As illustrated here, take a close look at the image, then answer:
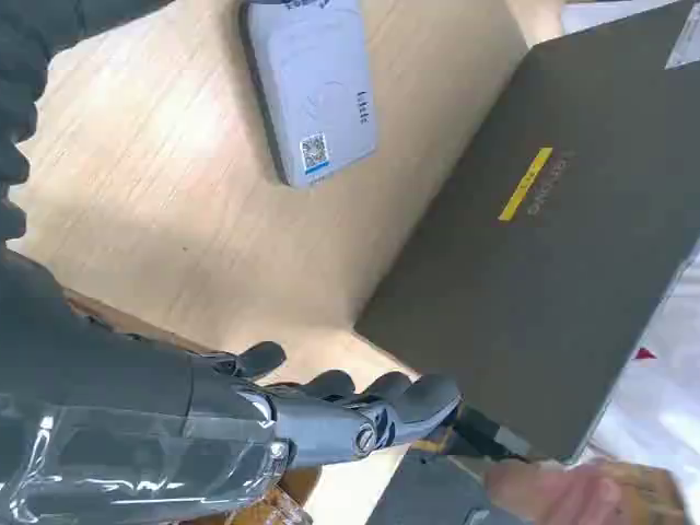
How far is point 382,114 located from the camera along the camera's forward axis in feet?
1.294

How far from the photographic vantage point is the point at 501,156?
0.443 metres

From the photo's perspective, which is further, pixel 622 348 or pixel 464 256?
pixel 464 256

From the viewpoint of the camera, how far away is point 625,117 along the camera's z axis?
0.353 m

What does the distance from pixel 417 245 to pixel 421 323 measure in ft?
0.313

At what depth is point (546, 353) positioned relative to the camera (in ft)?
0.971

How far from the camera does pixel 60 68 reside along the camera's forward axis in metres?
0.220

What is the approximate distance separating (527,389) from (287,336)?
0.635 ft

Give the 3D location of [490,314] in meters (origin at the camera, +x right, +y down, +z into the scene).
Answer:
(0.103, 0.038, 0.348)

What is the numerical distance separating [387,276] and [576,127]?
212mm

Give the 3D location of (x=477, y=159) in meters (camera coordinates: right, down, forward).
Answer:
(0.127, -0.103, 0.474)

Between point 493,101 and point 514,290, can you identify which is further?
point 493,101

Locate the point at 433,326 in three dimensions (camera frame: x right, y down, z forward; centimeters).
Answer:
(6.8, 5.2, 38.5)

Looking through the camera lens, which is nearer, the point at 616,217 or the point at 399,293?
the point at 616,217

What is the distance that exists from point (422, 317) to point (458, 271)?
49mm

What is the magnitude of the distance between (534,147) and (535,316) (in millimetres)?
174

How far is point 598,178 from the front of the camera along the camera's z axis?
13.41 inches

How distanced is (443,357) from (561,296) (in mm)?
97

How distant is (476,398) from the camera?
318 mm

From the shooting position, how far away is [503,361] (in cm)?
31.7

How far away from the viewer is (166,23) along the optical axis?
24.7 cm
